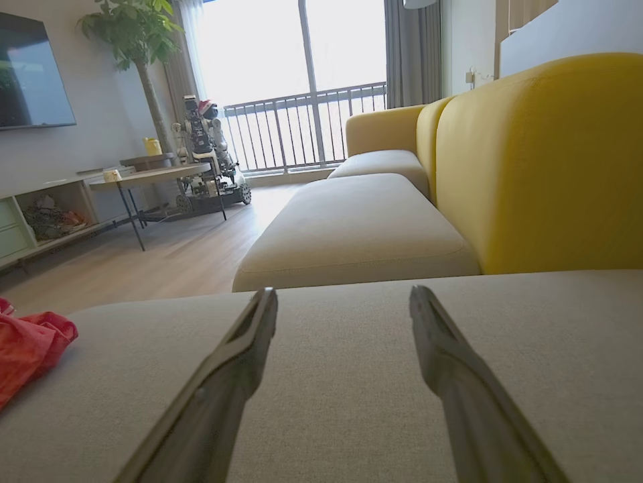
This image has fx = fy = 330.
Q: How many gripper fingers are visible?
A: Two fingers
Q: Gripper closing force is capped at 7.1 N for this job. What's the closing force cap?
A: 7.1 N
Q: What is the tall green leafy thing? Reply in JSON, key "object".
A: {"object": "potted plant"}
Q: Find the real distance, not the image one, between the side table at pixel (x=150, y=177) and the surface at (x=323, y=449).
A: ~2.24 m.
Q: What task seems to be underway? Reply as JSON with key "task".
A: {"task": "picking up a red cloth from the sofa"}
